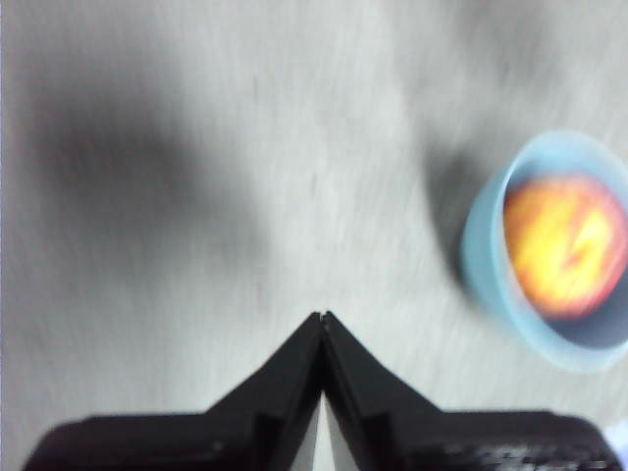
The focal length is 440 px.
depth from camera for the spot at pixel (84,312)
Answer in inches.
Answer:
7.8 inches.
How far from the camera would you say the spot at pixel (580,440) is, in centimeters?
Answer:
5.2 centimeters.
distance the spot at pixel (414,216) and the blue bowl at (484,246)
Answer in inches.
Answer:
2.2 inches.
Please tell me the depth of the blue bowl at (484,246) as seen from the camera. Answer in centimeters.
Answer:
23.1 centimeters.
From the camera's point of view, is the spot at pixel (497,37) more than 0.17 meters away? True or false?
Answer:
True.
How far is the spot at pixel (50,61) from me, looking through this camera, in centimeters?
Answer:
21.4 centimeters.
